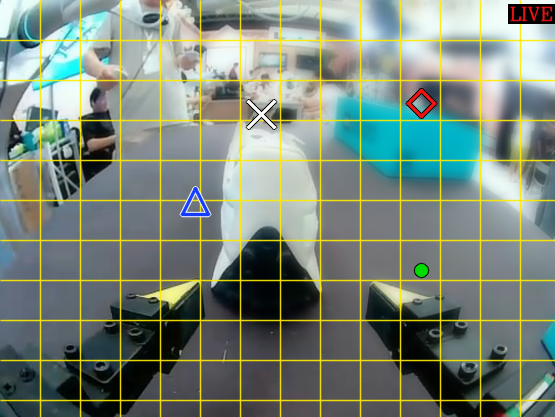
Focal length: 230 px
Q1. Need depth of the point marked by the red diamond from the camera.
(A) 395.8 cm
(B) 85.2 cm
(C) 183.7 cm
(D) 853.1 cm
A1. (A)

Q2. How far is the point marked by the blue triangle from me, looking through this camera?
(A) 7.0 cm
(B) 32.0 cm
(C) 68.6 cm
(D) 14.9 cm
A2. (B)

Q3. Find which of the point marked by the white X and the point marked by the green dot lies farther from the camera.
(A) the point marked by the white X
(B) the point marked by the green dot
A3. (A)

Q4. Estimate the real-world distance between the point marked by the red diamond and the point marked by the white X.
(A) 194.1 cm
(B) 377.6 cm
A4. (B)

